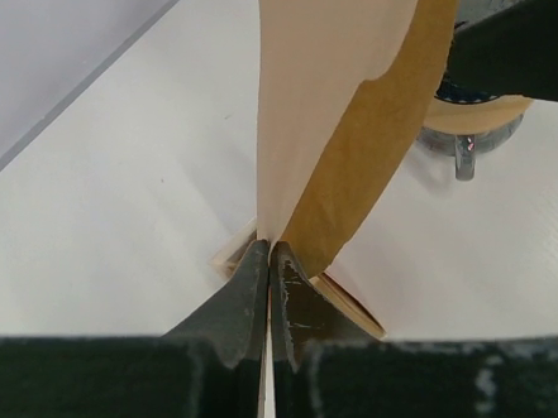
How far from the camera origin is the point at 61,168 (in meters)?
0.63

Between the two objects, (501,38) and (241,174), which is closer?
(501,38)

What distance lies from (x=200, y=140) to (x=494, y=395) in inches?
21.75

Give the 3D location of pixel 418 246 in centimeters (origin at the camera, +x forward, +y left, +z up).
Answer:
(46.7, -13.1, -3.6)

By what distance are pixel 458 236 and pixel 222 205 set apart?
24.5 cm

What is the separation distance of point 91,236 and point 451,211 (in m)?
0.41

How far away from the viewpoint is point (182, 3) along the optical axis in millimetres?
614

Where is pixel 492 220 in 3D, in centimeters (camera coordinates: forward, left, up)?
(45.0, -19.5, -1.0)

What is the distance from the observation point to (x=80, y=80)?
65.2 centimetres

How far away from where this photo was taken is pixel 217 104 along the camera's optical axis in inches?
22.43

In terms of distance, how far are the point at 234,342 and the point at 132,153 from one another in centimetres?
55.3

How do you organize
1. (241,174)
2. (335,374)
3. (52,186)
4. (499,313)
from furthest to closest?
(52,186)
(241,174)
(499,313)
(335,374)

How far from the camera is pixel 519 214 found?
444 mm

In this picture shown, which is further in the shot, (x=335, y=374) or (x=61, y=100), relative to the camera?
(x=61, y=100)

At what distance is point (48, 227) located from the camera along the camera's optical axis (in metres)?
0.61

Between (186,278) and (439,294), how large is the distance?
0.858 feet

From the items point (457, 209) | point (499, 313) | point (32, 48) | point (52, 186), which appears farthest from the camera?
point (52, 186)

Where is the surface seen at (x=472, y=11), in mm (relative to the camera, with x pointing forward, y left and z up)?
(359, -143, 146)

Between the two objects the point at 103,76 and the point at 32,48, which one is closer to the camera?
the point at 32,48

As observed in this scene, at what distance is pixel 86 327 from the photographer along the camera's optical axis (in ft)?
1.87

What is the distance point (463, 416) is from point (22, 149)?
2.395 ft

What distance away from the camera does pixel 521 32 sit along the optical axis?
0.11 meters

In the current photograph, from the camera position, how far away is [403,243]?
1.551ft
